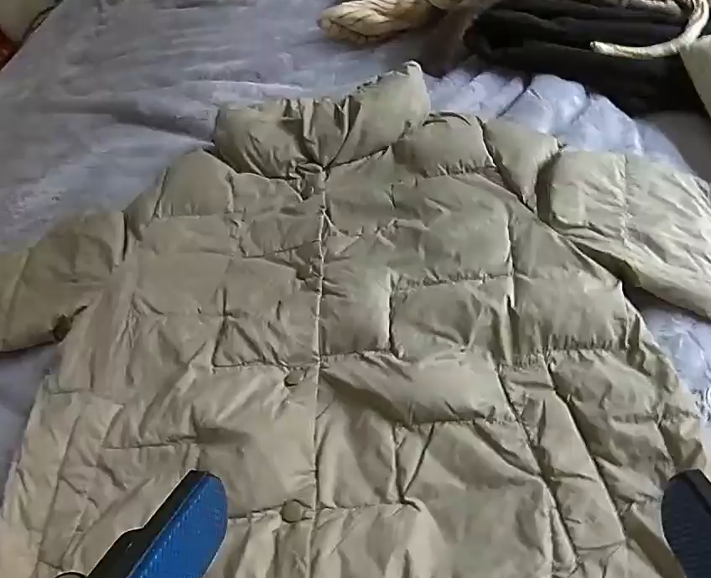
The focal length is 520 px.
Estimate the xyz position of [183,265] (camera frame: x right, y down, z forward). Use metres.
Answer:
(-0.159, -0.023, 0.457)

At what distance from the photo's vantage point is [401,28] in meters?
0.669

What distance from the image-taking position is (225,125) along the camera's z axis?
20.66 inches

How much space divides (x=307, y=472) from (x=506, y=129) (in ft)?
1.164

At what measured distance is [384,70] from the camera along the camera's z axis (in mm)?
644

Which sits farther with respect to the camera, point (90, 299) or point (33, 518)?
point (90, 299)

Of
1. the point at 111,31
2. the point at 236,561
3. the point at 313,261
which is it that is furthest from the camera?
the point at 111,31

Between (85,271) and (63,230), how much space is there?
9.4 centimetres

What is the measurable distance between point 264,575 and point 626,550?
0.691ft

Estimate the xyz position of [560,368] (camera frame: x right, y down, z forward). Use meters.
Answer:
(0.139, 0.054, 0.329)

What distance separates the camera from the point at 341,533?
0.282 metres

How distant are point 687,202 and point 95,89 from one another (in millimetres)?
915

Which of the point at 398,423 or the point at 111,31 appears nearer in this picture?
the point at 398,423

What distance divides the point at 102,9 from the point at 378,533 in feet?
4.467

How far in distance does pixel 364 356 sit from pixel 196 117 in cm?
45.5

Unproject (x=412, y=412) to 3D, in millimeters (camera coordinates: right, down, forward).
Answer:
(36, 80, 327)

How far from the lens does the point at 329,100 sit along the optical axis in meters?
0.505

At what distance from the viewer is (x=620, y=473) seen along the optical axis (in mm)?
268

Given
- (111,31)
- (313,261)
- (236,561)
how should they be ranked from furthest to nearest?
(111,31)
(313,261)
(236,561)

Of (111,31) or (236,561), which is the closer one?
(236,561)

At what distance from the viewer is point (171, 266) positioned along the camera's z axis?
45.9 centimetres

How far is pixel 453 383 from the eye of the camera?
0.332 m

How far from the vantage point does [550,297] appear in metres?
0.349
